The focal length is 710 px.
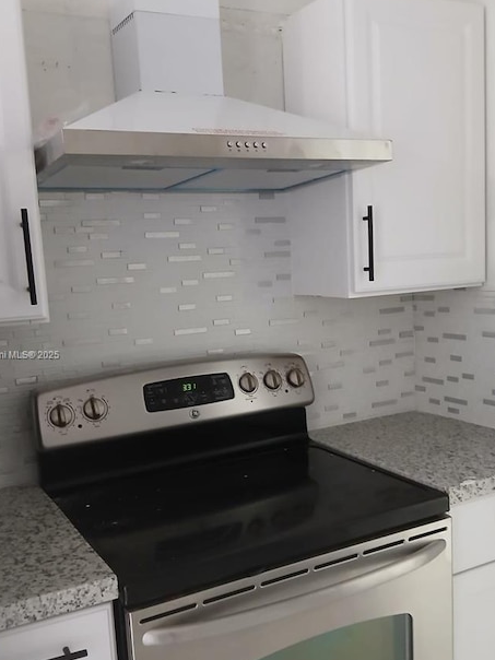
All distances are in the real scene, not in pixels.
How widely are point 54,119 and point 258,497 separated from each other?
37.7 inches

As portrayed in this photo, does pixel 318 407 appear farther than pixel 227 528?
Yes

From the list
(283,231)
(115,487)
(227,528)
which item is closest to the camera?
(227,528)

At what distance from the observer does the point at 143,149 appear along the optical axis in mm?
1338

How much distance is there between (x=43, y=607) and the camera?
1.15 m

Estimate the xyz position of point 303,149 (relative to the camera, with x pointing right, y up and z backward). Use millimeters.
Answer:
(117, 377, -1495)

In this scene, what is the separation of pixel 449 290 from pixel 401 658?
1.05 m

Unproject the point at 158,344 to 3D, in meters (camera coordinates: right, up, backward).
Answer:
(-0.23, -0.04, -1.87)

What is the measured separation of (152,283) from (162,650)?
3.06 feet

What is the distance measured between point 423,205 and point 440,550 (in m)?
0.87

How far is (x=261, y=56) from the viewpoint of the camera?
196cm

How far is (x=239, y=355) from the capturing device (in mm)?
1927

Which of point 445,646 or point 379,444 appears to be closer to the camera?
point 445,646

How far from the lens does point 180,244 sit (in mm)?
1889

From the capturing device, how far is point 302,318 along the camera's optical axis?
82.2 inches

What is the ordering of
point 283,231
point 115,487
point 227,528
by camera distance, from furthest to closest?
1. point 283,231
2. point 115,487
3. point 227,528

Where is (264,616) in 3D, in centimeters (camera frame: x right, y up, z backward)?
(3, -53, -130)

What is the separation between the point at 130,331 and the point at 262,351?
1.32ft

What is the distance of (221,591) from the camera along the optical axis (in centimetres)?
128

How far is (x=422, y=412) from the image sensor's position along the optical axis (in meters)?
2.27

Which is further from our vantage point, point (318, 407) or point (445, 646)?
point (318, 407)

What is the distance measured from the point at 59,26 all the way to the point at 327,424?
1286 mm

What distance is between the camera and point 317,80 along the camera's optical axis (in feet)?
6.04
